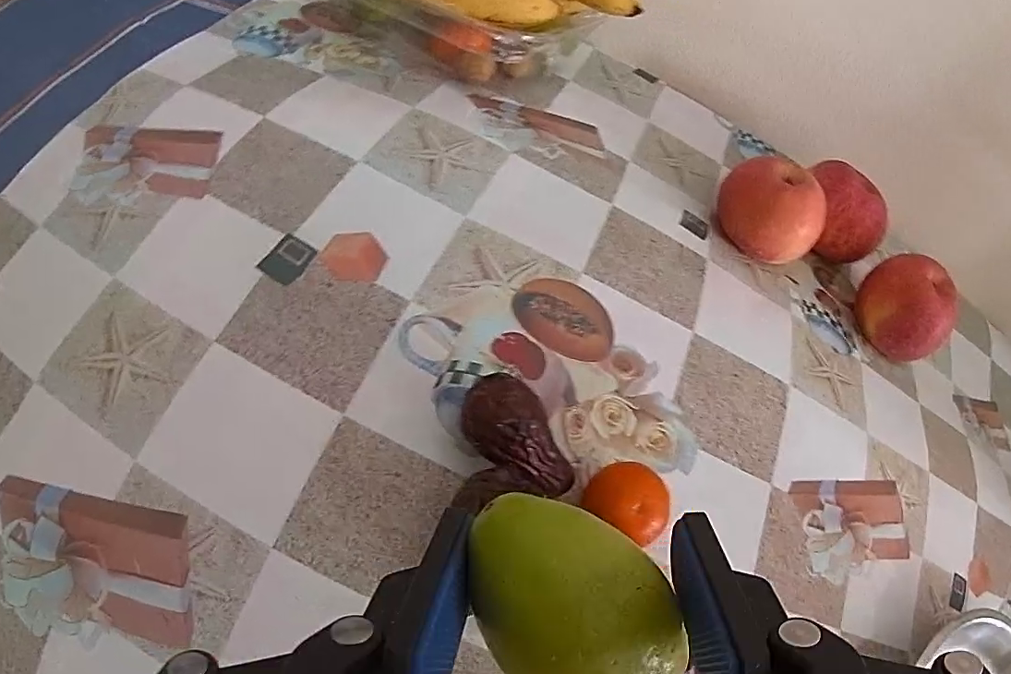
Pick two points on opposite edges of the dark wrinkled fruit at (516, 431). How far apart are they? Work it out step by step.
True size ≈ 5.2 cm
Edges: (472, 388), (570, 485)
Size in the image = √((570 − 472)² + (485 − 388)²) = 138 px
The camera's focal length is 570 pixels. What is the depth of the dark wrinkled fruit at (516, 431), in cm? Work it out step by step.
Depth = focal length × true size / size in the image = 570 × 5.2 / 138 = 21.5 cm
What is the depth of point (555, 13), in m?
0.304
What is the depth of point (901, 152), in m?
0.392
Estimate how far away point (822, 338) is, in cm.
33.1
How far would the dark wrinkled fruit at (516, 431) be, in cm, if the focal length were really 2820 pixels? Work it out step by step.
Depth = focal length × true size / size in the image = 2820 × 5.2 / 138 = 106.3 cm
